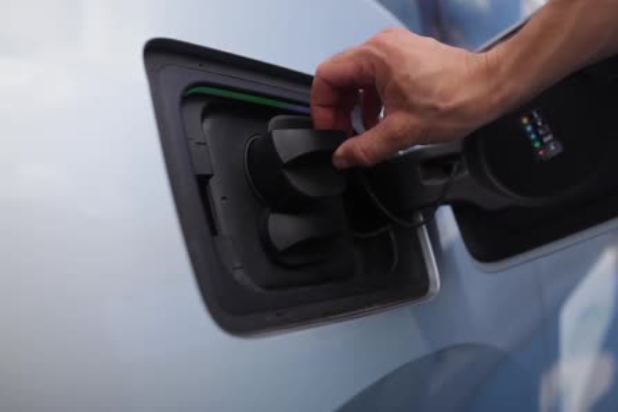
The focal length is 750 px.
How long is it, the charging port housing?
Around 244 millimeters long.

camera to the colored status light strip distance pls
Roughly 561 millimeters from the viewpoint.

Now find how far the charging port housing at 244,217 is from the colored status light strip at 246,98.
I get 91 millimeters.

